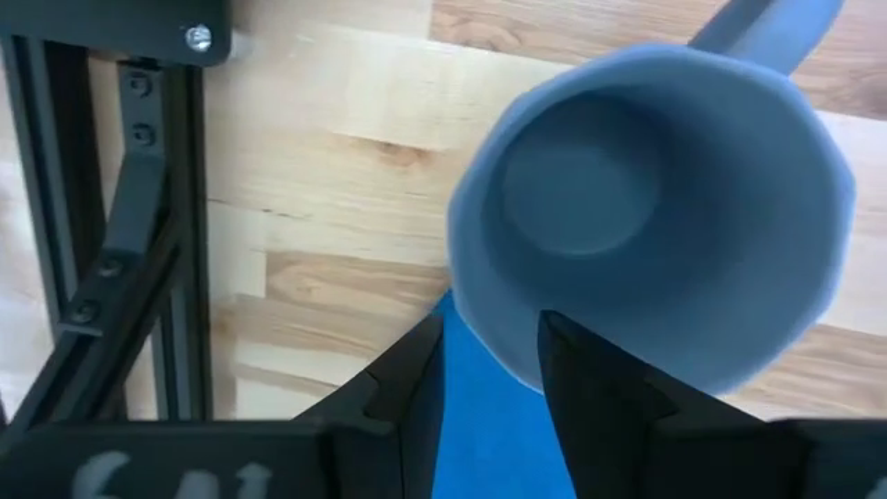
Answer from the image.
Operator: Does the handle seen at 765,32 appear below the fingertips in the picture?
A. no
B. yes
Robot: A. no
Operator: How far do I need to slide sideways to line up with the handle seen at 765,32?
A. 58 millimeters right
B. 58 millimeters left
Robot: A. 58 millimeters right
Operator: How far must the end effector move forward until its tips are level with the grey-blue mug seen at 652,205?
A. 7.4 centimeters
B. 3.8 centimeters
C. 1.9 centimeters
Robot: A. 7.4 centimeters
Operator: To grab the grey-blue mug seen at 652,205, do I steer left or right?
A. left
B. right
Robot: B. right
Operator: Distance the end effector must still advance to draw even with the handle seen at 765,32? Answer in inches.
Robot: 0.4 inches.
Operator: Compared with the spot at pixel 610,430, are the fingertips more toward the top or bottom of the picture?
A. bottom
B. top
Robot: B. top
